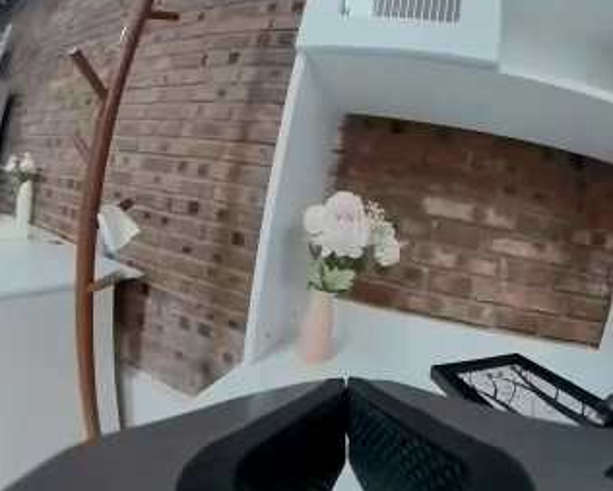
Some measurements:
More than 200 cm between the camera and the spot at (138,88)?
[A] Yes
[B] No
[B] No
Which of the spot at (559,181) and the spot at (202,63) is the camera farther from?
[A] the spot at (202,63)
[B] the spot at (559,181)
[A] the spot at (202,63)
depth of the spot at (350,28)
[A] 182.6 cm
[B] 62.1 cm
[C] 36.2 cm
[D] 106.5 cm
[C] 36.2 cm
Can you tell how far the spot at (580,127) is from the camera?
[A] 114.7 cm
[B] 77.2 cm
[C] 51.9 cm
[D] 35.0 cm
[D] 35.0 cm
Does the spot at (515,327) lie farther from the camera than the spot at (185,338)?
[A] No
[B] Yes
[A] No
